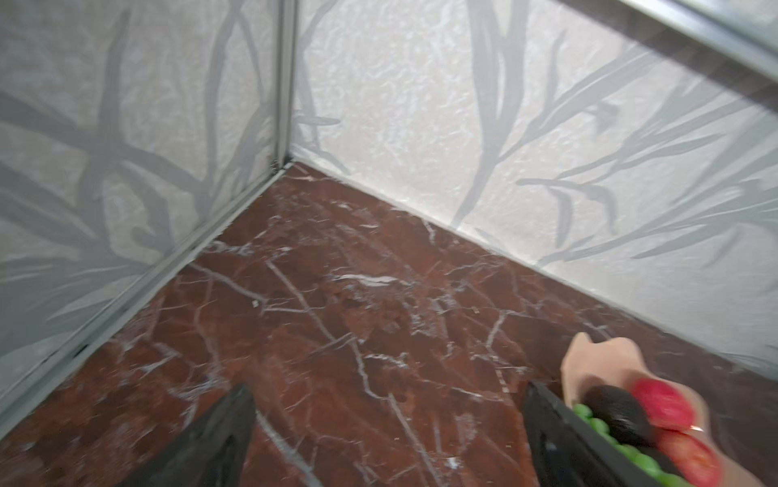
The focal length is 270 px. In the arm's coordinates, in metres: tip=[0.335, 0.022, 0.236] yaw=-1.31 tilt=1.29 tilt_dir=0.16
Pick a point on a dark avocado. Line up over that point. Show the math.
Dark avocado: pixel (612, 403)
Going straight down, the gripper lands at: (307, 486)
Gap right in the image ≈ 0.354 m
Gap up in the image ≈ 0.081 m
Image right, in the arm's axes = (cos(yaw), sin(yaw)) = (cos(-1.31), sin(-1.31)) = (0.258, -0.966)
Image up, in the arm's axes = (-sin(yaw), cos(yaw)) = (0.966, 0.258)
Move = gap right × image right + gap up × image up = 0.354 × (0.258, -0.966) + 0.081 × (0.966, 0.258) = (0.170, -0.321) m
Goal = tip + move = (0.335, 0.022) + (0.170, -0.321) = (0.505, -0.299) m
Length of the move = √(0.170² + (-0.321)²) = 0.363 m
Lined up to begin with (within 0.02 m)? 0.363 ≥ 0.02, so no
